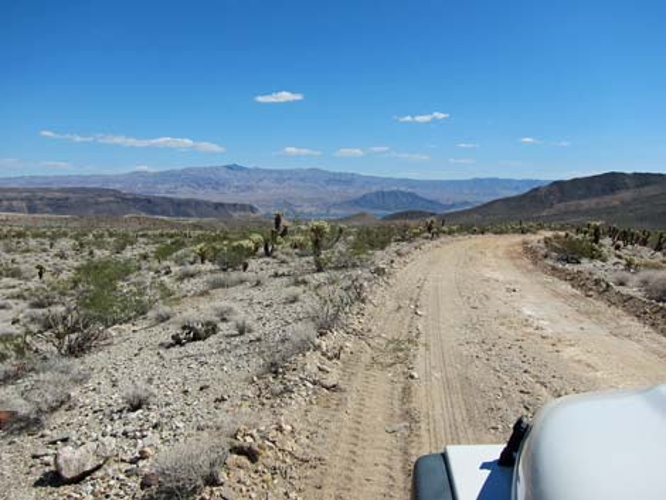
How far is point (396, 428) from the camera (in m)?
5.996
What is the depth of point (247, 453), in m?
5.238
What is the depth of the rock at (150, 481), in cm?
483.2
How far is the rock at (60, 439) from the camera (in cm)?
611.1
